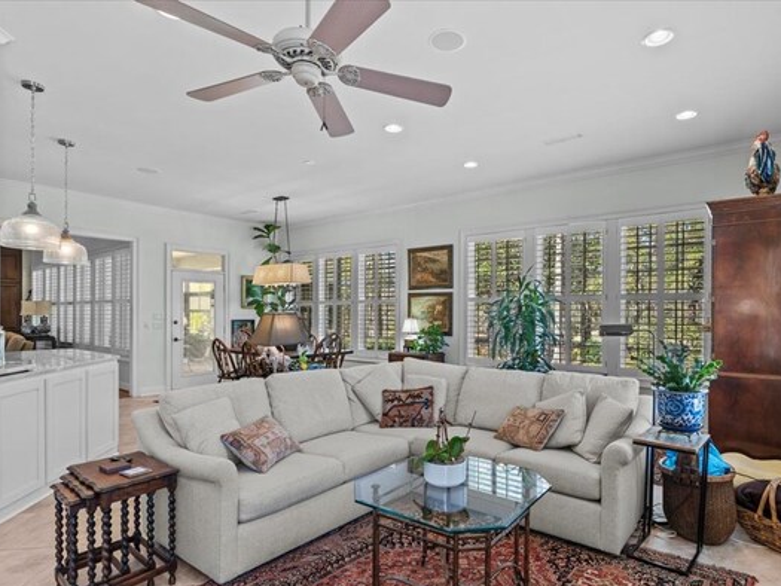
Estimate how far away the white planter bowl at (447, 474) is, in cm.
237.1
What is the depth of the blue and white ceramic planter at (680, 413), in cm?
276.6
